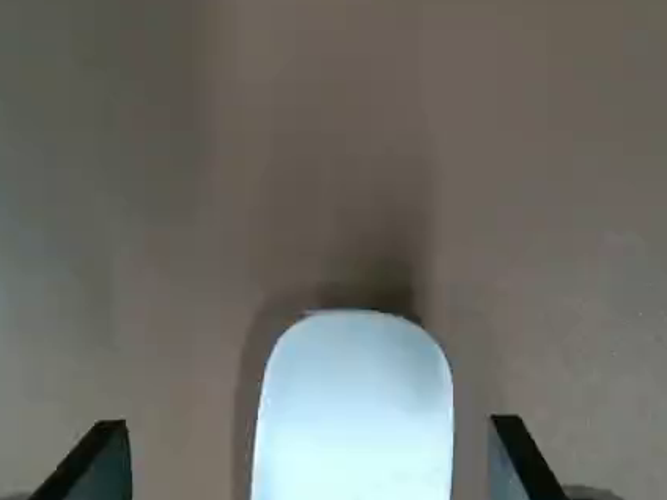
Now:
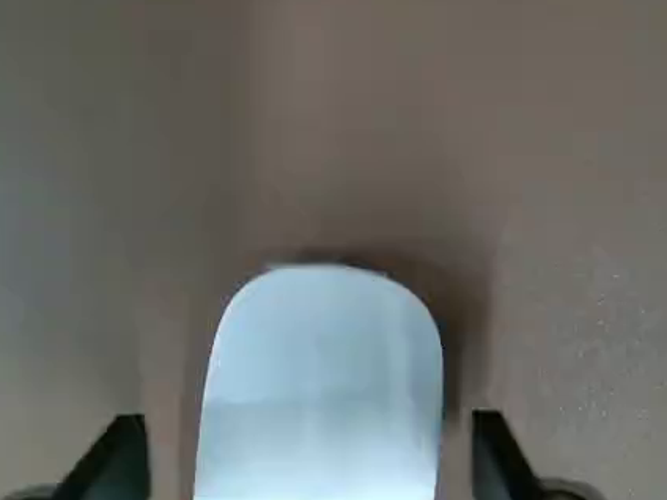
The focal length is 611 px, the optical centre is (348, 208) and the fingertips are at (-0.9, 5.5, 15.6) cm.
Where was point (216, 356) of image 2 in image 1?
[266, 395]
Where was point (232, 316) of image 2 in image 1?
[278, 358]
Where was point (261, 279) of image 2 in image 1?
[301, 323]
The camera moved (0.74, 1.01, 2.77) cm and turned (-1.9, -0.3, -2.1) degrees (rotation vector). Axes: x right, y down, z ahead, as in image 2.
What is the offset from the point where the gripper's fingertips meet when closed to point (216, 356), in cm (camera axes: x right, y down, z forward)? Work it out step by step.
Same point in image 1: (266, 395)
Lens distortion: small
With the camera's turn undone = (266, 395) rotated by (1.9, 0.3, 2.1) degrees = (264, 370)
Shift in x = 264 - 216 = 48 px
Pixels from centre = 264 - 348 = -84 px
Depth = (focal length * move right - pixels from centre * move ahead) / shift = (611 * 0.74 - (-84) * 2.77) / 48 = (452.14 - (-232.68)) / 48 = 684.82 / 48 = 14.3 cm
Right of the camera = (x - centre x) * depth / focal length = (216 - 348) * 14.3 / 611 = -3.1 cm
Down from the camera = (y - centre y) * depth / focal length = (356 - 208) * 14.3 / 611 = 3.5 cm
From the fingertips = (right, down, depth) - fingertips = (-3.1, 3.5, 14.3) - (-0.9, 5.5, 15.6) = (-2.2, -2.0, -1.3) cm
Between the fingers? no
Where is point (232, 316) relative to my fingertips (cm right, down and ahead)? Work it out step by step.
Same point in image 1: (278, 358)
Lens distortion: small
With the camera's turn undone = (278, 358) rotated by (1.9, 0.3, 2.1) degrees = (277, 334)
Shift in x = 277 - 232 = 45 px
Pixels from centre = 277 - 348 = -71 px
Depth = (focal length * move right - pixels from centre * move ahead) / shift = (611 * 0.74 - (-71) * 2.77) / 45 = (452.14 - (-196.67)) / 45 = 648.81 / 45 = 14.4 cm
Right of the camera = (x - centre x) * depth / focal length = (232 - 348) * 14.4 / 611 = -2.7 cm
Down from the camera = (y - centre y) * depth / focal length = (316 - 208) * 14.4 / 611 = 2.5 cm
From the fingertips = (right, down, depth) - fingertips = (-2.7, 2.5, 14.4) - (-0.9, 5.5, 15.6) = (-1.8, -3.0, -1.2) cm
Between the fingers? no
